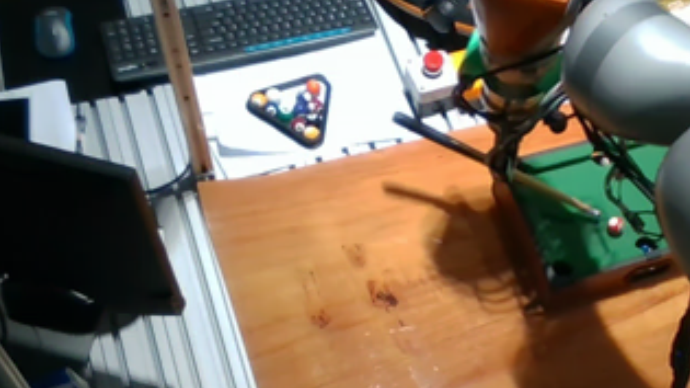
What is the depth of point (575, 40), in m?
1.023
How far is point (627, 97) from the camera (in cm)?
98.5
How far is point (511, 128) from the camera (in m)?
1.338
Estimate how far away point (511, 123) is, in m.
1.330
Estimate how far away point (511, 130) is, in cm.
134.1
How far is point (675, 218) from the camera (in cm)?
89.1
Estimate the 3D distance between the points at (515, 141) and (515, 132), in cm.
4.0
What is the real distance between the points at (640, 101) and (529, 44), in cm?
23.4
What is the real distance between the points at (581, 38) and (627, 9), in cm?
5.3
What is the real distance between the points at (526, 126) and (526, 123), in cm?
0.5
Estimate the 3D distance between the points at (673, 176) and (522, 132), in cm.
48.7
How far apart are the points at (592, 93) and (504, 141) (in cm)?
36.1
